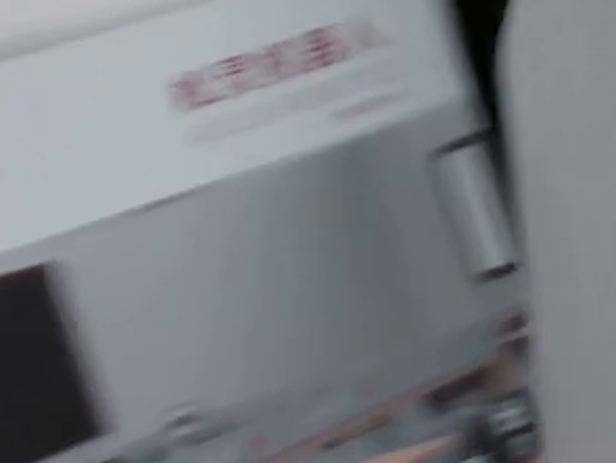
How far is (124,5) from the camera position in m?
0.382

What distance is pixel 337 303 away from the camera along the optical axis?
373 mm

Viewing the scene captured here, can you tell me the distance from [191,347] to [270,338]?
2.4cm

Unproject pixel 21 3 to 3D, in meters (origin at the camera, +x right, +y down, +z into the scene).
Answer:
(-0.085, -0.068, 0.374)

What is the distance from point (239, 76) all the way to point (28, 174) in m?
0.071

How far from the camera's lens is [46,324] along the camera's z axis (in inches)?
13.52

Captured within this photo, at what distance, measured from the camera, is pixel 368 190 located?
0.381m

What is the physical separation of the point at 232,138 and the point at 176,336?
6.2 cm

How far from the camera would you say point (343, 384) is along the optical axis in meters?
0.370

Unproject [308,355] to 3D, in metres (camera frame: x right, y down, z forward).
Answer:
(0.000, 0.036, 0.367)

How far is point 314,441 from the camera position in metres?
0.364

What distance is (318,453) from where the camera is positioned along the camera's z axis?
14.33 inches

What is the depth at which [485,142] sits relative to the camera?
1.294 feet

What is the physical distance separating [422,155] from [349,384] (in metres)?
0.074

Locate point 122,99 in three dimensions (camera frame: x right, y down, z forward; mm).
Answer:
(-54, -39, 366)

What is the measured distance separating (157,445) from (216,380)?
2.5 cm

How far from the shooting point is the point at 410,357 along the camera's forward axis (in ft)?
1.243

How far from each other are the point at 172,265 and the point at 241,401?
1.72 inches
